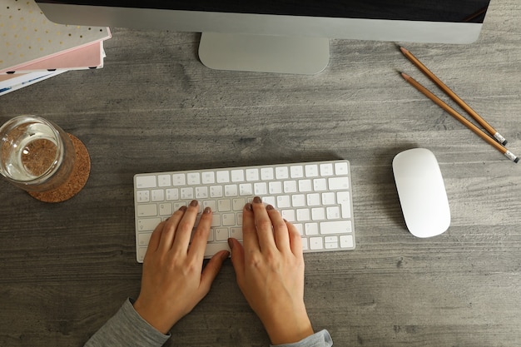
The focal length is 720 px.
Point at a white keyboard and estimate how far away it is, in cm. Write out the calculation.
Pixel: (239, 187)
Edges: (136, 200), (350, 202)
Span in the image = sqrt((350 - 136)^2 + (202 - 200)^2) = 214 px
Real span ≈ 27.7 cm
Distance from the camera = focal length * real span / span in the image = 720 * 27.7 / 214 = 93.2 cm
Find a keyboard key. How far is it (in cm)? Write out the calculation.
Pixel: (335, 227)
Edges: (320, 228), (350, 226)
Span in the image = sqrt((350 - 320)^2 + (228 - 226)^2) = 30 px
Real span ≈ 3.8 cm
Distance from the camera = focal length * real span / span in the image = 720 * 3.8 / 30 = 91.2 cm
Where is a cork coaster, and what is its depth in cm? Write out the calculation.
Pixel: (72, 179)
Edges: (52, 201), (87, 151)
Span in the image = sqrt((87 - 52)^2 + (201 - 151)^2) = 61 px
Real span ≈ 8.0 cm
Distance from the camera = focal length * real span / span in the image = 720 * 8.0 / 61 = 94.4 cm
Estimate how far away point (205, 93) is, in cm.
96.6
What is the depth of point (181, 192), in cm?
93.2
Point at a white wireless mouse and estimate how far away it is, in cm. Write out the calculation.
Pixel: (421, 192)
Edges: (410, 150), (433, 235)
Span in the image = sqrt((433 - 410)^2 + (235 - 150)^2) = 88 px
Real span ≈ 11.2 cm
Distance from the camera = focal length * real span / span in the image = 720 * 11.2 / 88 = 91.6 cm
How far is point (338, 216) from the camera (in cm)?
92.1
